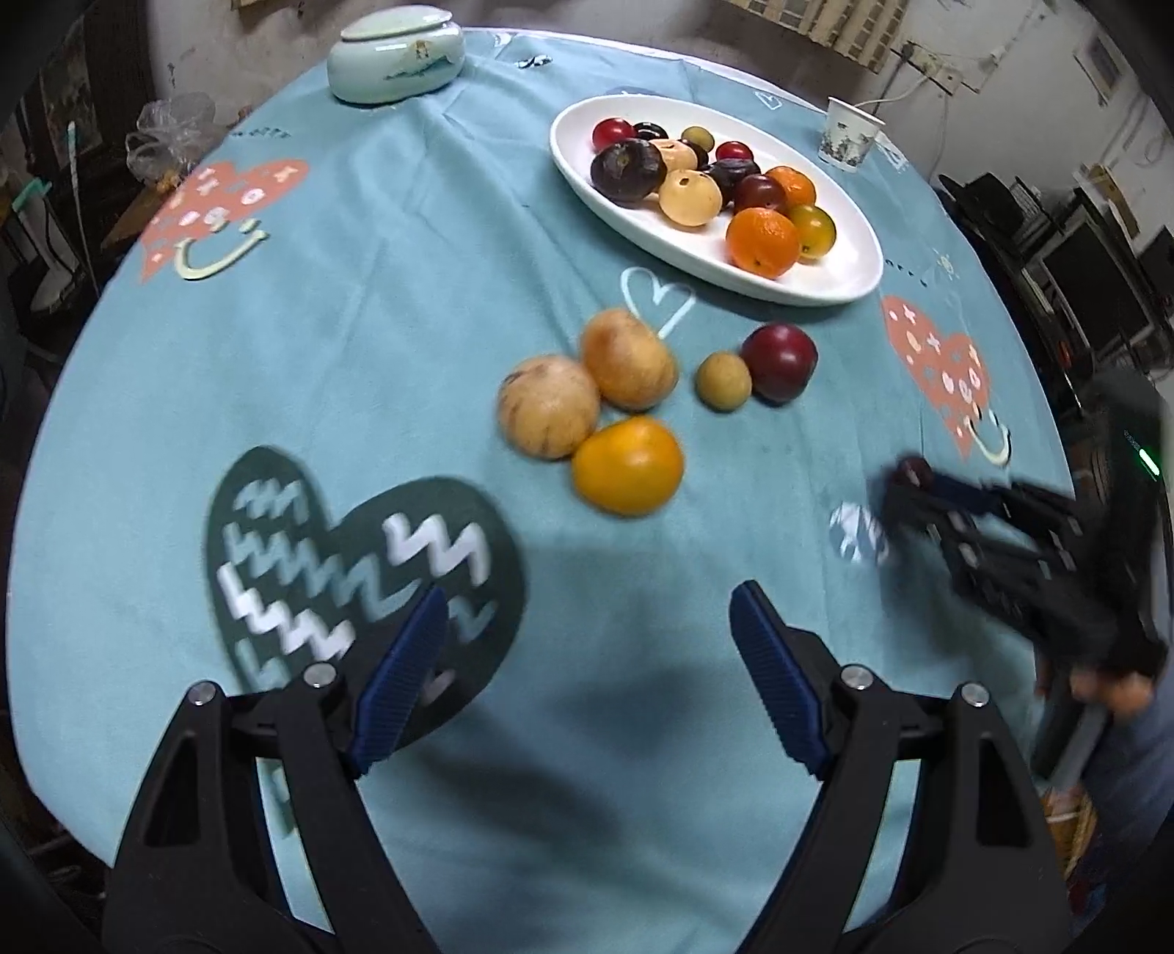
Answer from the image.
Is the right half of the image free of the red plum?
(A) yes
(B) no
(B) no
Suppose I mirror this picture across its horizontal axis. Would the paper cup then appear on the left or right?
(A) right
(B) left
(A) right
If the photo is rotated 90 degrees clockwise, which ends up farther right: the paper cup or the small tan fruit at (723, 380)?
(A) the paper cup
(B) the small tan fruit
(A) the paper cup
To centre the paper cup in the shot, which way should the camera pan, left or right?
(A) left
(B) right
(B) right
